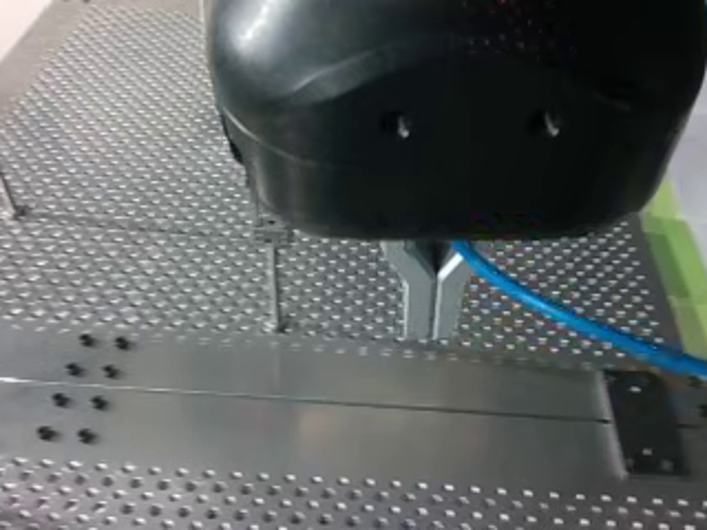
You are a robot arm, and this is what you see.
- Give the depth of the spot at column 372, row 283 relative to the camera. [millimeters] A rough figure will do. Use a full sentence.
- The spot at column 372, row 283 lies at roughly 646 mm from the camera.
- Give the depth of the spot at column 230, row 191 relative to the camera. [millimeters] A rough figure will do. Use a full sentence.
- The spot at column 230, row 191 lies at roughly 733 mm from the camera.
- Give the depth of the spot at column 184, row 447 relative to the camera. [millimeters] A rough figure will do. Use a full sentence.
- The spot at column 184, row 447 lies at roughly 519 mm from the camera.
- Give the depth of the spot at column 171, row 473 relative to the camera. [millimeters] A rough figure will do. Use a full sentence.
- The spot at column 171, row 473 lies at roughly 504 mm from the camera.
